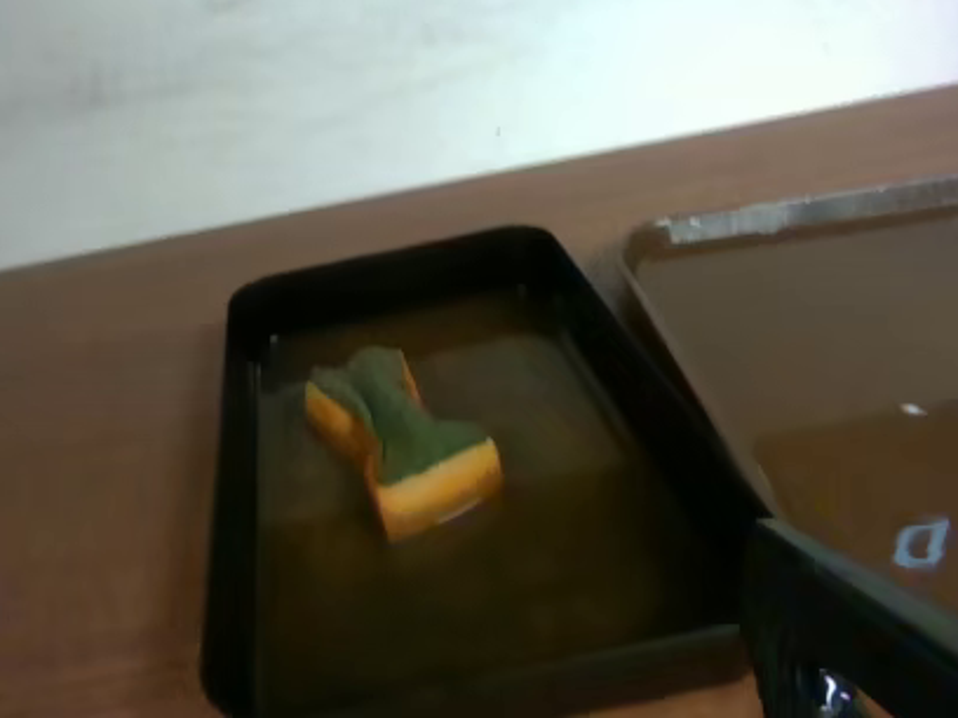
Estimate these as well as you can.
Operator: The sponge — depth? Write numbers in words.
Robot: thirty-two centimetres
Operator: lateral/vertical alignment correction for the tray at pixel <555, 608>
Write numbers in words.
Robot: right by seven centimetres / down by fifteen centimetres
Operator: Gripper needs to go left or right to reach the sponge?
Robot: right
